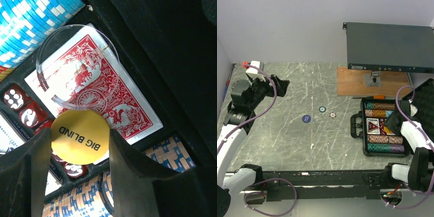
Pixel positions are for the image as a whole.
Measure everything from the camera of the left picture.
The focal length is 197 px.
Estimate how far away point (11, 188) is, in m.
0.07
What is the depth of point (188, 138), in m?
0.13
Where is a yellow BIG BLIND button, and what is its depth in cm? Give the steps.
Position in the image: (80, 134)
Endpoints: (80, 110), (80, 164)
Apparent size = 164 - 110 = 54 px
True size ≈ 4.3 cm
Depth = focal length * true size / apparent size = 197 * 4.3 / 54 = 15.7 cm
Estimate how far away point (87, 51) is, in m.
0.13
